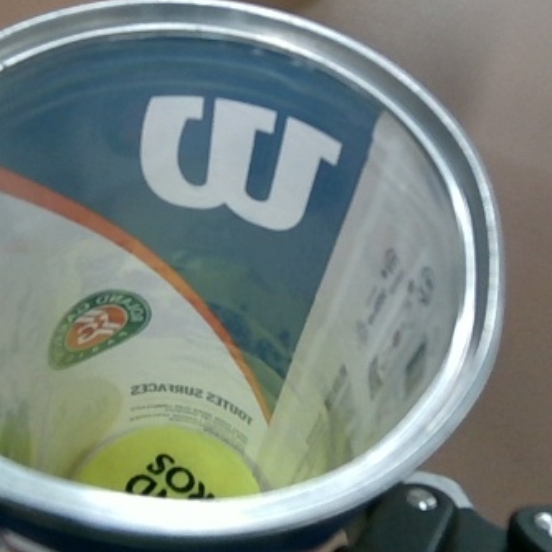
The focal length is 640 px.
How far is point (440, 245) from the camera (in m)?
0.12
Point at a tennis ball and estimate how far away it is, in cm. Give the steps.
Pixel: (157, 460)
Edge pixels: (83, 462), (243, 462)
Size in pixels = 243 − 83 = 160 px
Real size ≈ 5.3 cm
Distance from the camera = focal length × real size / size in pixels = 640 × 5.3 / 160 = 21.2 cm
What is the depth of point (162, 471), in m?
0.21
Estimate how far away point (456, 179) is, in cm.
12.0
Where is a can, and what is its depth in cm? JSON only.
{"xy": [151, 215], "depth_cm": 16.7}
